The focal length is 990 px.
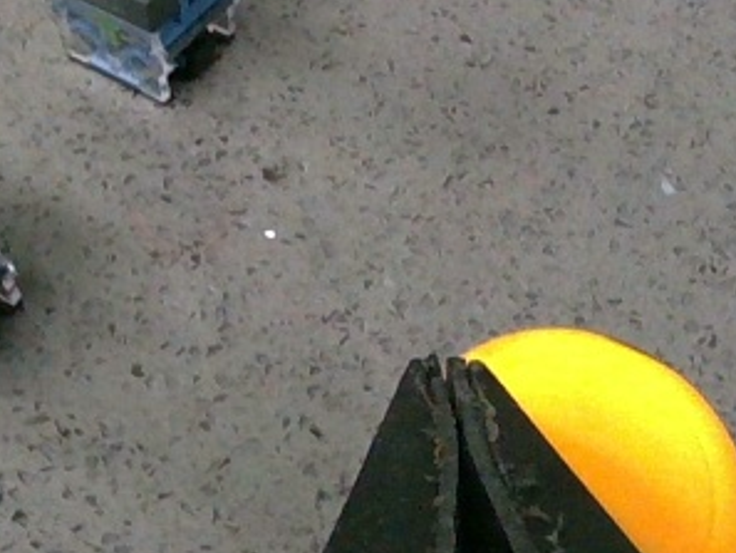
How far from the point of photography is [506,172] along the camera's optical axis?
0.230 metres

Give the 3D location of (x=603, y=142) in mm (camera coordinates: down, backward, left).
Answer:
(-32, -236, -56)

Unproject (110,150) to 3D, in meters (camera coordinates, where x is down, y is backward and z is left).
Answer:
(-0.030, -0.229, 0.061)

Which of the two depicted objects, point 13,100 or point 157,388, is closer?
point 157,388

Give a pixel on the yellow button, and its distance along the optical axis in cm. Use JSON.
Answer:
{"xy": [640, 482], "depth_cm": 11.0}

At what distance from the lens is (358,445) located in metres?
0.194

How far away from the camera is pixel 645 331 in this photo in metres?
0.210

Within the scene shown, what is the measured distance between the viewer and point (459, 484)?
0.274 feet

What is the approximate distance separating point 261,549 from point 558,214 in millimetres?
98

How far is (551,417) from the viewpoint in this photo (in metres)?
0.114

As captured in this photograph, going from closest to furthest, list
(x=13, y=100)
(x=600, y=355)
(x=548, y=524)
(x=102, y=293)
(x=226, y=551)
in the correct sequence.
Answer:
(x=548, y=524) → (x=600, y=355) → (x=226, y=551) → (x=102, y=293) → (x=13, y=100)

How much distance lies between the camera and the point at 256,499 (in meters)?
0.187

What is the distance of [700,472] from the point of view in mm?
111

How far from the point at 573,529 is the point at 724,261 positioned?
0.520 ft

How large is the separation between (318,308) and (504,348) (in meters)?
0.092

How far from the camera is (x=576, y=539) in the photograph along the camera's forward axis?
7.5 cm

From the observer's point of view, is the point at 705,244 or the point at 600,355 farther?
the point at 705,244

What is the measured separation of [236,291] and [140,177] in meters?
0.038
